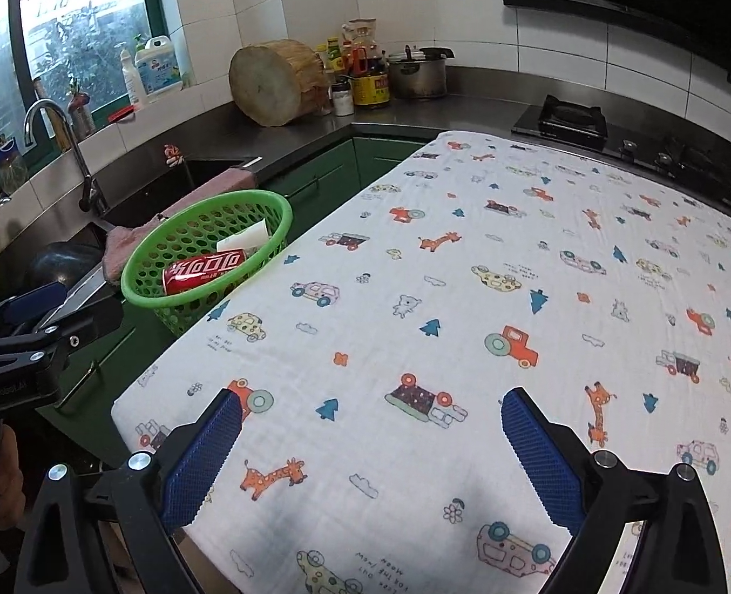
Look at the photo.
Let me know the depth of point (189,213). Give it in centimeters.
Roughly 50 cm
From where the camera stands, is point (445,223) or point (611,406) closer?
Point (611,406)
Point (459,353) or point (217,75), farther from camera?
Point (217,75)
What's the depth of point (403,531) in this frame? Give it in centimeters.
Roughly 16 cm
Range to point (294,463)? Give it in centimeters.
Roughly 20 cm
What is the Euclidean distance between point (459,353) and point (445,223)? Give it in centimeters.
Roughly 19 cm
